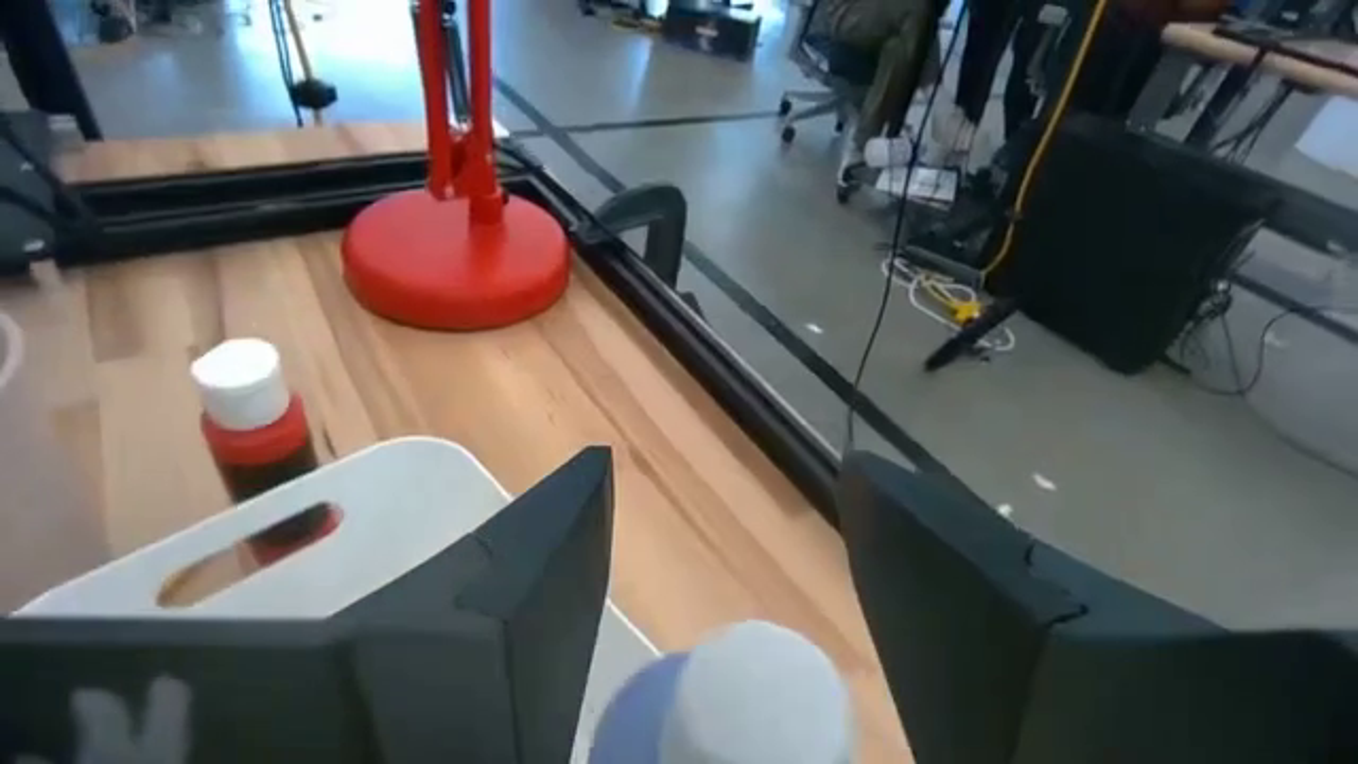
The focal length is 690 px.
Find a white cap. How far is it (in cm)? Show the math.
Position in the image: (238, 370)
Opposite edges: (226, 343), (258, 426)
Apparent size = √((258 - 226)² + (426 - 343)²) = 89 px
Actual size ≈ 3.1 cm
Distance from the camera = focal length · actual size / apparent size = 690 · 3.1 / 89 = 24.0 cm
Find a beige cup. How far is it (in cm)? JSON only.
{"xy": [54, 544], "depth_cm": 22.0}
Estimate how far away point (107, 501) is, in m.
0.298
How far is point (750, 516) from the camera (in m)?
0.350
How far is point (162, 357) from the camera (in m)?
0.369
